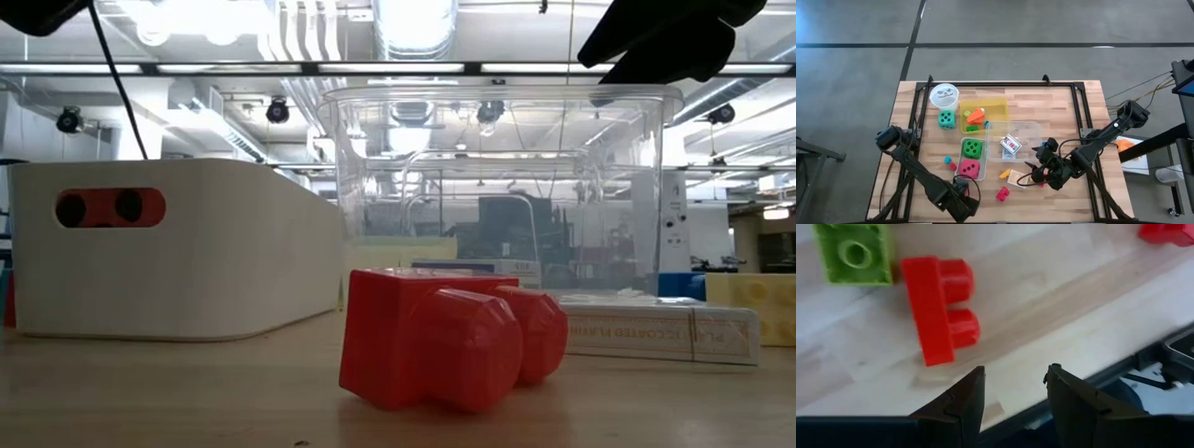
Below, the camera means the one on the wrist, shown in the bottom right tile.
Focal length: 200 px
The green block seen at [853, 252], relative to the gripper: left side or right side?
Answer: left
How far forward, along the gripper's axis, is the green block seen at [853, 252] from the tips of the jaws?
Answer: Approximately 1.9 cm.
